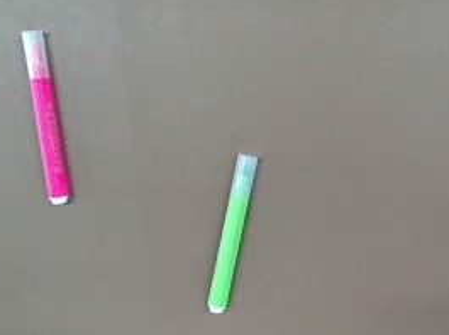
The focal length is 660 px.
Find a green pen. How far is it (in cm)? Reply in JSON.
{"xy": [232, 236], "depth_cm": 52.7}
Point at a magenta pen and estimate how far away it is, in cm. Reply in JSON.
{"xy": [46, 120], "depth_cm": 50.4}
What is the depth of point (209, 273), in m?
0.543
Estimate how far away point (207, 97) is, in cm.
51.1
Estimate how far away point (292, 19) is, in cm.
49.8
